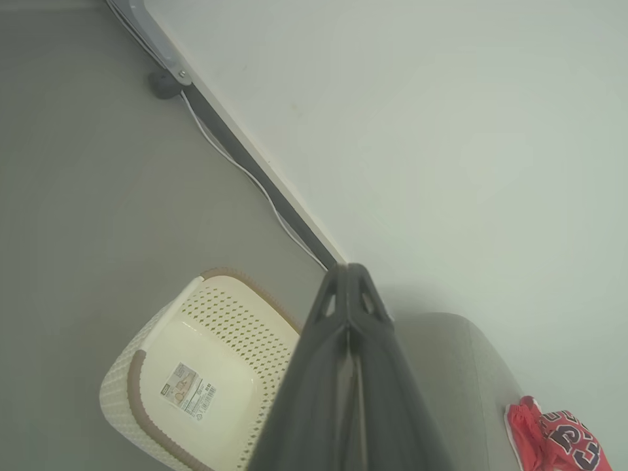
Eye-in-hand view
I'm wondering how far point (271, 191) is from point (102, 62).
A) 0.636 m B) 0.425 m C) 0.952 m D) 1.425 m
B) 0.425 m
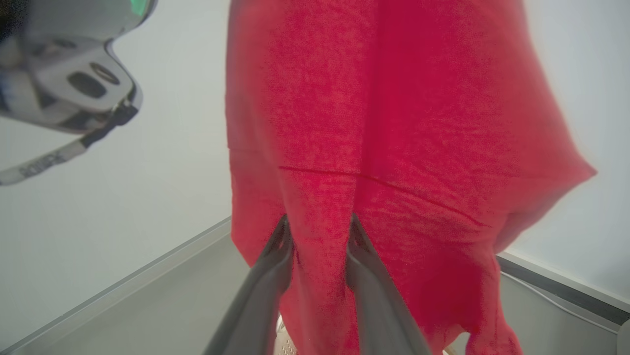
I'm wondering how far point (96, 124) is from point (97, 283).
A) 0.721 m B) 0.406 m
B) 0.406 m
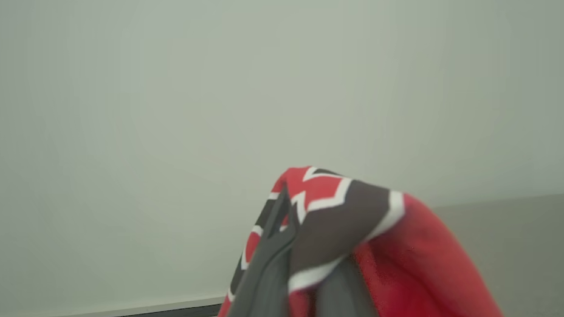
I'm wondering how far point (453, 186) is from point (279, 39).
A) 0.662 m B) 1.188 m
A) 0.662 m
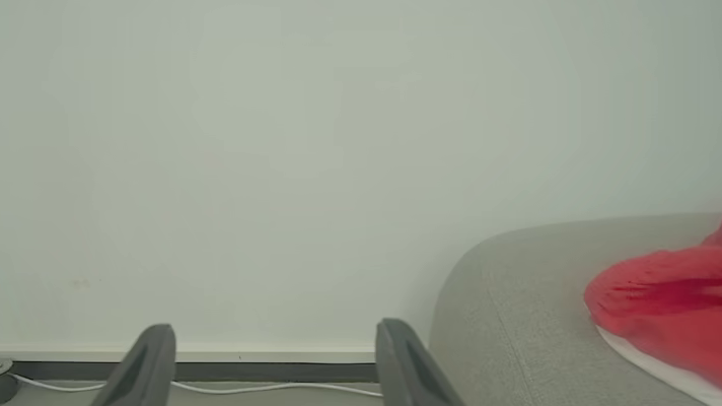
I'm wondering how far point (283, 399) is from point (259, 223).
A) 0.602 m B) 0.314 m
B) 0.314 m
